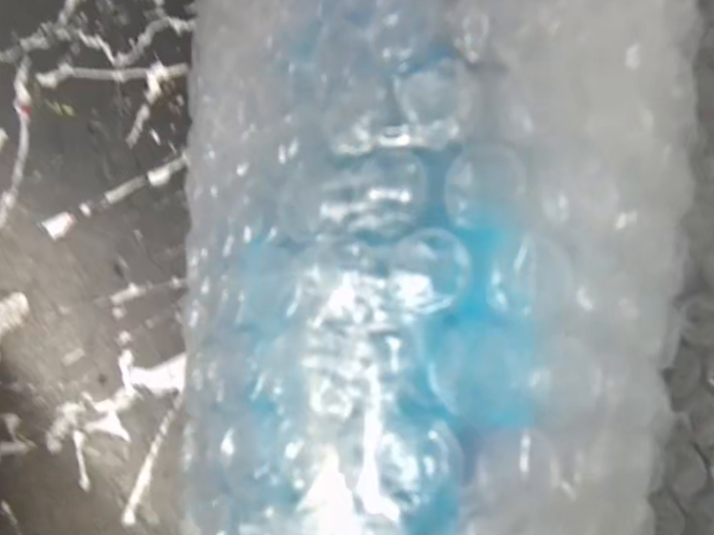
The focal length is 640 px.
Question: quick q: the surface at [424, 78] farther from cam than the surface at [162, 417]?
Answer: no

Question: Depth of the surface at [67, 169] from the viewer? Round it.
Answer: approx. 15 cm

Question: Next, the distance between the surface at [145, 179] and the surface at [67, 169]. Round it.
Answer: approx. 2 cm

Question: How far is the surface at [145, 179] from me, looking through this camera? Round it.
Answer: approx. 15 cm

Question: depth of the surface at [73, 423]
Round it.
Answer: approx. 14 cm

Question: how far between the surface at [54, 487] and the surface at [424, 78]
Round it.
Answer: approx. 12 cm

